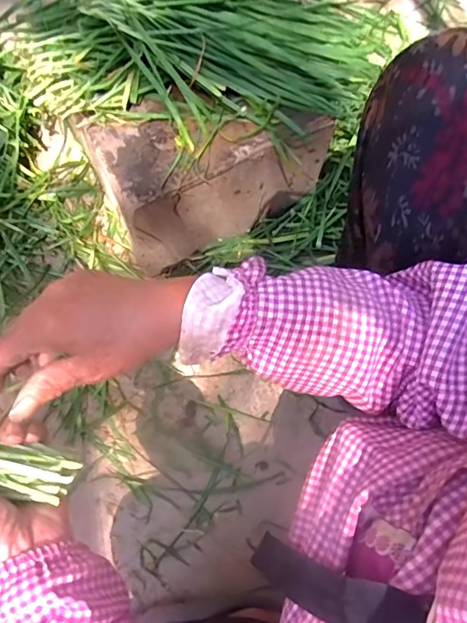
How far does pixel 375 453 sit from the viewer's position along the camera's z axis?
0.319 metres

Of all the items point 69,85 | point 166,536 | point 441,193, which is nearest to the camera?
point 441,193

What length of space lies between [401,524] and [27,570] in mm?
218

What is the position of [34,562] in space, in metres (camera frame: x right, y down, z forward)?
(-0.118, 0.148, 0.270)

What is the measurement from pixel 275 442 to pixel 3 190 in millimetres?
582

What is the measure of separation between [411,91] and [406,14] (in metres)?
0.771

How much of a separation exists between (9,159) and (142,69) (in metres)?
0.330

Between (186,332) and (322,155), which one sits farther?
(322,155)

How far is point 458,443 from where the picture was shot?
30.4 cm

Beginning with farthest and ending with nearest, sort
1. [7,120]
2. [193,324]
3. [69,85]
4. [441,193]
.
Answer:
1. [7,120]
2. [69,85]
3. [441,193]
4. [193,324]

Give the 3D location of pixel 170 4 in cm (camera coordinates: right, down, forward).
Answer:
(-7.2, -34.8, 54.1)

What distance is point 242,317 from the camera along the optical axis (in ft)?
0.952

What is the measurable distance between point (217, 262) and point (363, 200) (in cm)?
37.1

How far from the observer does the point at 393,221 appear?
0.377 m

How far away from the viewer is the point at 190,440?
66.7cm

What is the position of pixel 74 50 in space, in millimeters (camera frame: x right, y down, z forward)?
(-181, -295, 533)

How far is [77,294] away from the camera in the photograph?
0.285 metres

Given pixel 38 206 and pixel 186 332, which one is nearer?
pixel 186 332

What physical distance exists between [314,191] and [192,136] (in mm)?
241

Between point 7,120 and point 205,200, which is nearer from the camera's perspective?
point 205,200

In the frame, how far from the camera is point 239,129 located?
583mm

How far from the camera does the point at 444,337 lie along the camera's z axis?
29.9 cm

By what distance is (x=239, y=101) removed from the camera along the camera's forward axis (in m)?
0.583
